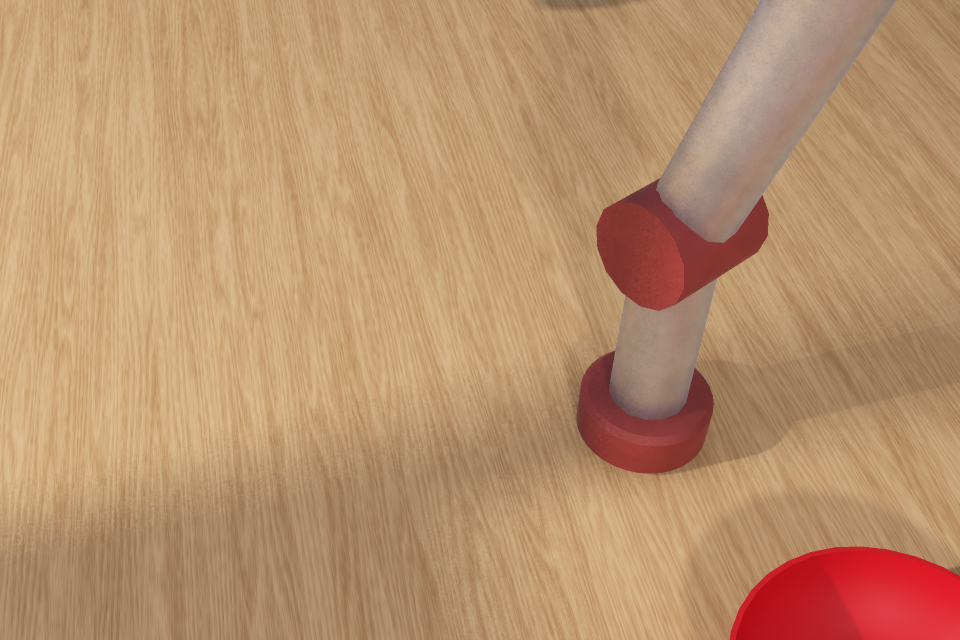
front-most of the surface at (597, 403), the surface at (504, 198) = The surface at (597, 403).
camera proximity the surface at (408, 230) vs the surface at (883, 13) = The surface at (883, 13).
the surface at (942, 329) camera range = 82.9 centimeters.
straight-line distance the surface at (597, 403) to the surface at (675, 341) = 7.9 centimeters.
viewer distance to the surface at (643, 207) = 59.6 centimeters.
